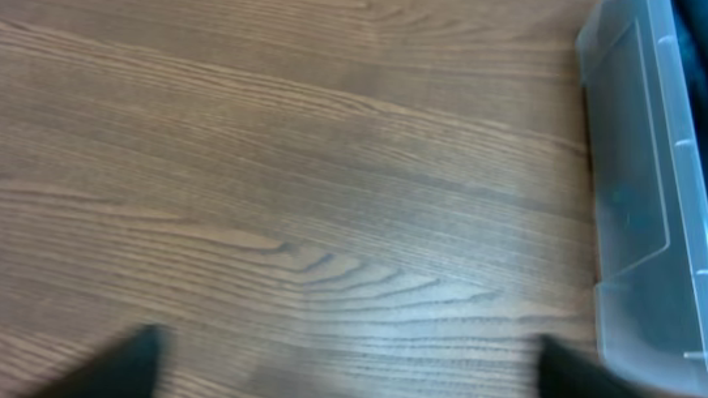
depth of the spot at (391,162) (inches) = 15
depth of the spot at (673,346) (inches) = 10
depth of the spot at (321,325) (inches) = 13
depth of the spot at (75,178) (inches) = 15
depth of the spot at (502,60) (inches) = 17
depth of the spot at (609,359) (inches) = 13
